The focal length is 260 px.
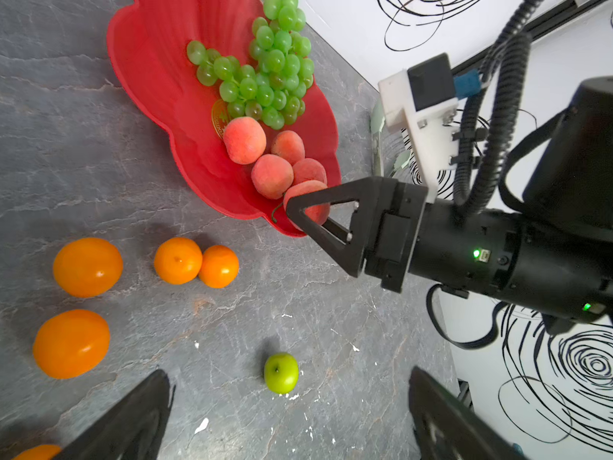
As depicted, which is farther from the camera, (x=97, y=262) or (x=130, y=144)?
(x=130, y=144)

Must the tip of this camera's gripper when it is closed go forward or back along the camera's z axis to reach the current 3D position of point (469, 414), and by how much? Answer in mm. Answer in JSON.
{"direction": "back", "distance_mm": 23}

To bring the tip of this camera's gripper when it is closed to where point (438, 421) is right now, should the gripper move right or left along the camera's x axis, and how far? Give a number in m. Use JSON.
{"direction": "right", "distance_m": 0.045}

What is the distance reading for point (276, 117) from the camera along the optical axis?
280mm

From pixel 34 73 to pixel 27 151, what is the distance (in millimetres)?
53

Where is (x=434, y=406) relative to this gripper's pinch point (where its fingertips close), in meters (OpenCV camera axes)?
(0.045, -0.002, -0.015)

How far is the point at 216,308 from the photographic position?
0.705ft

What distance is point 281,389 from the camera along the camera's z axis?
0.222 metres

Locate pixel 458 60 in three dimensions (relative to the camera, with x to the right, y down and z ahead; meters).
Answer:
(0.385, -0.403, 0.686)

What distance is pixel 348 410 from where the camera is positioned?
0.314 m

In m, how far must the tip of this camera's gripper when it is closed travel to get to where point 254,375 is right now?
0.157

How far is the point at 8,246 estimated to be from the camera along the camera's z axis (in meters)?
0.131

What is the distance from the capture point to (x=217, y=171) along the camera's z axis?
0.245 metres

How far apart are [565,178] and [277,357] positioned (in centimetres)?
22.4

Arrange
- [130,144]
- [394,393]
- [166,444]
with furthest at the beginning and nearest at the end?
[394,393] → [130,144] → [166,444]

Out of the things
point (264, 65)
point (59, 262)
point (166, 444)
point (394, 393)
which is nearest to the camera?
point (59, 262)

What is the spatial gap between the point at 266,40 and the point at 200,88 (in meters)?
0.081

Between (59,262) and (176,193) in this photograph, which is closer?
(59,262)

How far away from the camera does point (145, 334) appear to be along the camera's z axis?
0.562 ft

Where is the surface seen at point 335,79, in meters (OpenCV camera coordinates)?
(0.053, -0.269, 0.501)

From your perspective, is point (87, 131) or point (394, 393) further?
point (394, 393)

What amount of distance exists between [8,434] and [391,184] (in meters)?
0.243

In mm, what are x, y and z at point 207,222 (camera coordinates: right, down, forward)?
(-90, -6, 228)

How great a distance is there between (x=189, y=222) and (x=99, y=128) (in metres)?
0.088

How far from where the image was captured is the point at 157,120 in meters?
0.162

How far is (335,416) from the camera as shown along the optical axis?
29.6 centimetres

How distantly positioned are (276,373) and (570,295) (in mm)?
205
